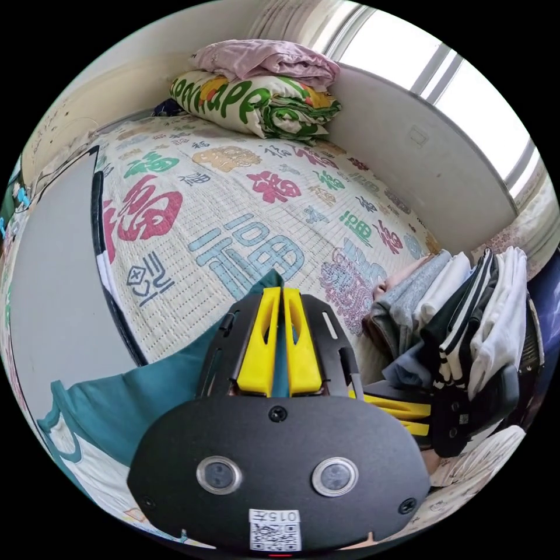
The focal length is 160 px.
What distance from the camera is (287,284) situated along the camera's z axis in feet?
1.043

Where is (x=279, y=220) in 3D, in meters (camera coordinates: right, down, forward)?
(-0.006, -0.167, 0.402)

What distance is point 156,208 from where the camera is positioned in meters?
0.306

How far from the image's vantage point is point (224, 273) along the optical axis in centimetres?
29.1

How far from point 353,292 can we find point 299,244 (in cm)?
17.0

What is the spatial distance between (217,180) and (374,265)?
0.538 metres

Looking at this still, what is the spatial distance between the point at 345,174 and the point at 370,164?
46.3 cm

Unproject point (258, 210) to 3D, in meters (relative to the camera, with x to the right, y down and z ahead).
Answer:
(-0.061, -0.196, 0.397)

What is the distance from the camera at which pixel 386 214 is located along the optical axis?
0.682 metres

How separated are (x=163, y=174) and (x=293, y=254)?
50.6 centimetres

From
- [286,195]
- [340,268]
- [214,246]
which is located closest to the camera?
[214,246]

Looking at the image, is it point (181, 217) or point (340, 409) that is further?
point (181, 217)

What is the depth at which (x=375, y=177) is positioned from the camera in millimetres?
926

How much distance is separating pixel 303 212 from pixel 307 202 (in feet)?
0.215

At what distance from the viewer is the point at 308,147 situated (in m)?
0.849

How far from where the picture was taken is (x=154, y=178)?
0.353 m

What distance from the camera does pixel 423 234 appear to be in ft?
2.534

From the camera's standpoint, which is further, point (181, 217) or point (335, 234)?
point (335, 234)

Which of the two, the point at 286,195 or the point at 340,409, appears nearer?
the point at 340,409

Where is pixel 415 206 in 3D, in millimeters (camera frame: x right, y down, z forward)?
(959, -572, 861)

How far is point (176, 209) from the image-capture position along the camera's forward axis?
0.321 meters

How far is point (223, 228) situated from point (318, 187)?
44.5 centimetres

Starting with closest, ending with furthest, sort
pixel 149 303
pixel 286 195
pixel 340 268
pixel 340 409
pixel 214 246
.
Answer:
pixel 340 409, pixel 149 303, pixel 214 246, pixel 340 268, pixel 286 195
